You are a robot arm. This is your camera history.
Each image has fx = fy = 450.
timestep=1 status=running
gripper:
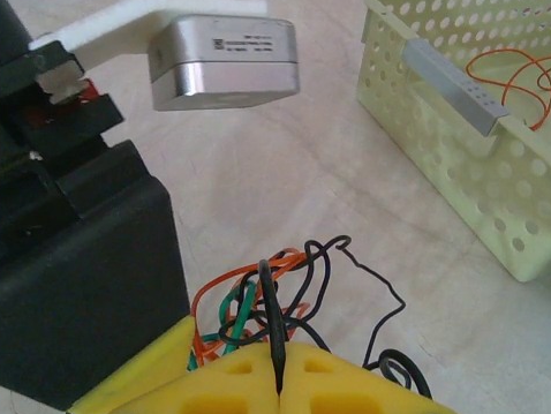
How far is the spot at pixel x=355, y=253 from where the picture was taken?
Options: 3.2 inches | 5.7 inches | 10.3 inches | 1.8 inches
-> 10.3 inches
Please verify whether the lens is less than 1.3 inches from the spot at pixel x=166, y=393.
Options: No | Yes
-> No
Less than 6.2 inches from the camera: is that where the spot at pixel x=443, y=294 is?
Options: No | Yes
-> No
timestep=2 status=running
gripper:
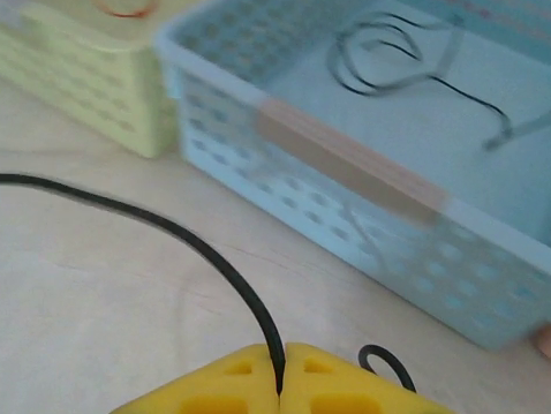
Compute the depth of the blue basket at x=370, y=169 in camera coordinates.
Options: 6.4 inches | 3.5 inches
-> 6.4 inches
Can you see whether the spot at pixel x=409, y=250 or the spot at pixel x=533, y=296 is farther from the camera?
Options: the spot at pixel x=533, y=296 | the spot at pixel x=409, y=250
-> the spot at pixel x=409, y=250
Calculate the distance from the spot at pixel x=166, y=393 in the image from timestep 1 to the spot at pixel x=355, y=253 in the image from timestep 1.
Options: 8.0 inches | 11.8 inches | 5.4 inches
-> 8.0 inches
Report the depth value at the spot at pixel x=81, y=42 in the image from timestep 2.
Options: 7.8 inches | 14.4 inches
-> 7.8 inches
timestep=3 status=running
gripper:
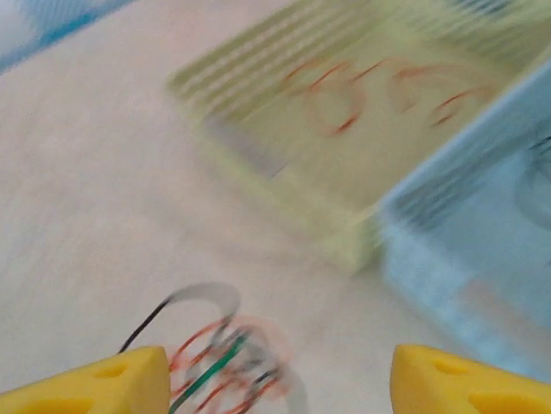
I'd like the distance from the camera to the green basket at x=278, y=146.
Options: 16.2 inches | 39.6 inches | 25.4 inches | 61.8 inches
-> 16.2 inches
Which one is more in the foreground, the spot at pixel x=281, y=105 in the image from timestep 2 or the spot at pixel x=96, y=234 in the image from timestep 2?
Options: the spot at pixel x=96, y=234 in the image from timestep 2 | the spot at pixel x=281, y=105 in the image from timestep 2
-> the spot at pixel x=281, y=105 in the image from timestep 2
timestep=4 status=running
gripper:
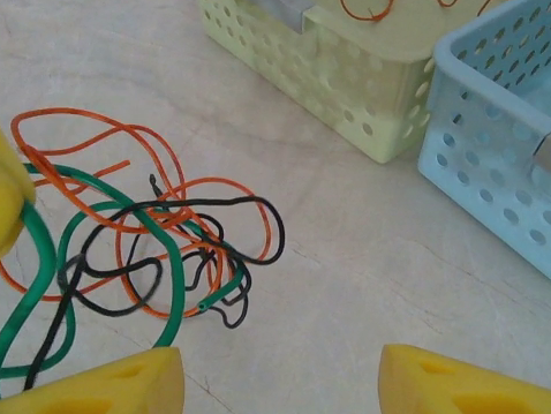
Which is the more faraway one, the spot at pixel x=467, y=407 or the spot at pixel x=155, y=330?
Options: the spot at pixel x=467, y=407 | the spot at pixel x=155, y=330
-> the spot at pixel x=155, y=330
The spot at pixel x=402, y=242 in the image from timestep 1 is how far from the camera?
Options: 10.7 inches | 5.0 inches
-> 10.7 inches
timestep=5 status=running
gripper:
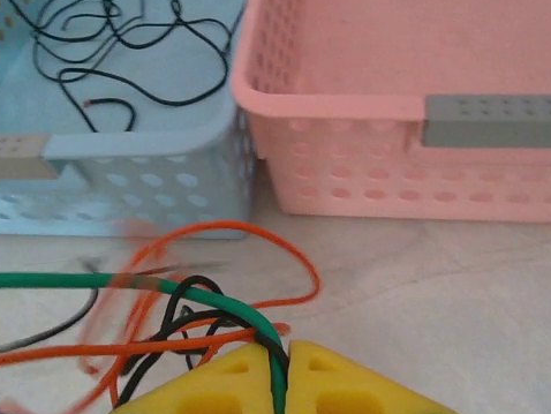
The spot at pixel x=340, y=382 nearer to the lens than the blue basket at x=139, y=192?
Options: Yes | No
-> Yes
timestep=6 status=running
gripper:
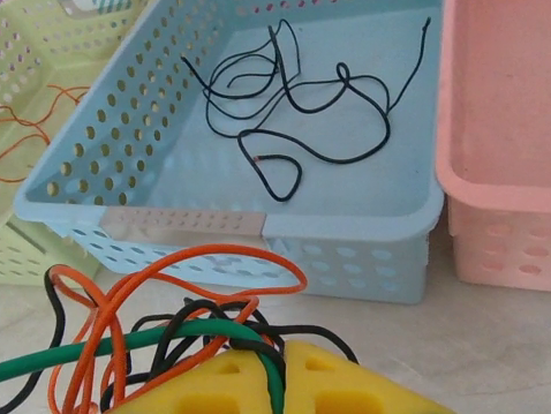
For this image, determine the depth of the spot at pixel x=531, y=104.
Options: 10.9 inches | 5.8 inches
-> 10.9 inches
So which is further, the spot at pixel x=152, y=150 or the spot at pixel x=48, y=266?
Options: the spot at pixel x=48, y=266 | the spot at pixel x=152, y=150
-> the spot at pixel x=152, y=150
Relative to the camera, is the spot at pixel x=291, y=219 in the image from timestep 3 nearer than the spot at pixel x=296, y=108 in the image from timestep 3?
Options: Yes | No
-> Yes
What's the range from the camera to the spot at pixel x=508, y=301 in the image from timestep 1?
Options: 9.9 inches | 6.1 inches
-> 9.9 inches
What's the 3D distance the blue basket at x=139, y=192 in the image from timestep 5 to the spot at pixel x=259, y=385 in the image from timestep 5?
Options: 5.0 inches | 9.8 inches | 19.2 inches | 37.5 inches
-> 5.0 inches
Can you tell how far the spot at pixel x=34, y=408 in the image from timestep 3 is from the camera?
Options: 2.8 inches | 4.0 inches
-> 2.8 inches
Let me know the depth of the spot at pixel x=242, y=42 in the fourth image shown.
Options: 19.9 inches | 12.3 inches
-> 12.3 inches
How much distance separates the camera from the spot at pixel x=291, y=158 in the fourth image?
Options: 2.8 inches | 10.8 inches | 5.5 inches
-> 10.8 inches
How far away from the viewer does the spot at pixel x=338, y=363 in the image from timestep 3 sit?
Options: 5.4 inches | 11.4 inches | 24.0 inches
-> 11.4 inches
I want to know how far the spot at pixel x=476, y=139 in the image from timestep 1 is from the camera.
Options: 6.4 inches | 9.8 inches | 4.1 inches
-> 9.8 inches
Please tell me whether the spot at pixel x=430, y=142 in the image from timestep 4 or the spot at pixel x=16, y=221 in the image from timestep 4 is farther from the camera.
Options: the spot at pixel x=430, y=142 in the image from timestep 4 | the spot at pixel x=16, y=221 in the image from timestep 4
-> the spot at pixel x=430, y=142 in the image from timestep 4
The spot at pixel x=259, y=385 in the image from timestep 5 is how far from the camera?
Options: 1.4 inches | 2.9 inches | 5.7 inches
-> 2.9 inches
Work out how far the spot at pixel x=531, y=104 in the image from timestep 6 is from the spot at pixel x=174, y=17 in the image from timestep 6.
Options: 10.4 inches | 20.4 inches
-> 10.4 inches
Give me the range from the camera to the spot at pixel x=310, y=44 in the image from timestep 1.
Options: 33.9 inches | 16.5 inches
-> 16.5 inches
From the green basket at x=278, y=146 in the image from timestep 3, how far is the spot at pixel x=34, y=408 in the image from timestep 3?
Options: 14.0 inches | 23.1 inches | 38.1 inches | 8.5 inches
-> 14.0 inches
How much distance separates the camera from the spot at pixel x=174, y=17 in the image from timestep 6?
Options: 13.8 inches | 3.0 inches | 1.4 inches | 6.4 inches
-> 13.8 inches
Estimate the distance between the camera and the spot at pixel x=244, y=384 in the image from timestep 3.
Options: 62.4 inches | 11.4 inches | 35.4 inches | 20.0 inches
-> 11.4 inches
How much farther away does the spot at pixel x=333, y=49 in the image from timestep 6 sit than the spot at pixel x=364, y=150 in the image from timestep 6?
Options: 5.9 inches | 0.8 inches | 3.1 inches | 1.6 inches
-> 3.1 inches
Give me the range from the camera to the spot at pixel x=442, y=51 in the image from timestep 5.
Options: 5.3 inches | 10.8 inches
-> 10.8 inches
